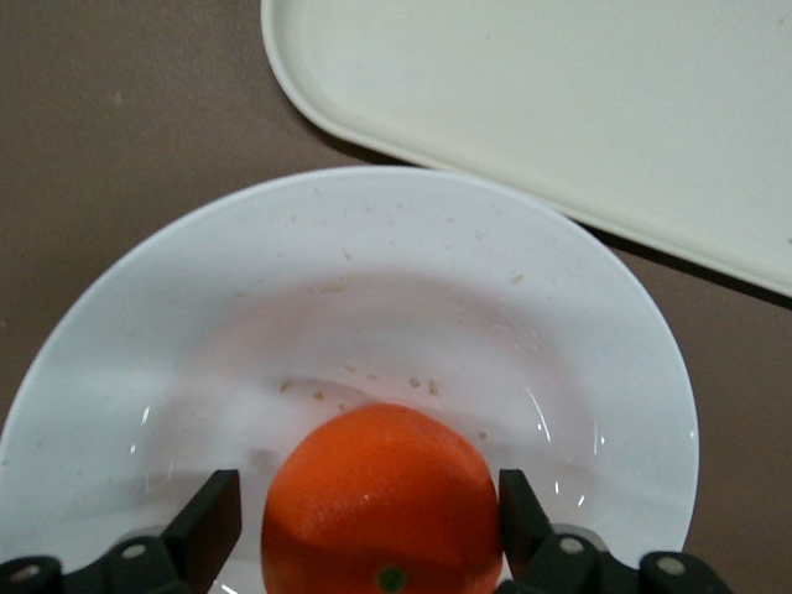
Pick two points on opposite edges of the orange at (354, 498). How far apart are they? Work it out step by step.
Actual span ≈ 6.5 cm
Edges: (267, 498), (496, 498)
Span in pixels = 496 - 267 = 229 px
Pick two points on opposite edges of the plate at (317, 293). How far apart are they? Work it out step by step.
Actual span ≈ 19.7 cm
Edges: (15, 401), (678, 351)
Span in pixels = √((678 - 15)² + (401 - 351)²) = 665 px
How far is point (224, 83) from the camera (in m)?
0.152
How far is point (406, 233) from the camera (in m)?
0.144
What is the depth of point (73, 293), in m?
0.157
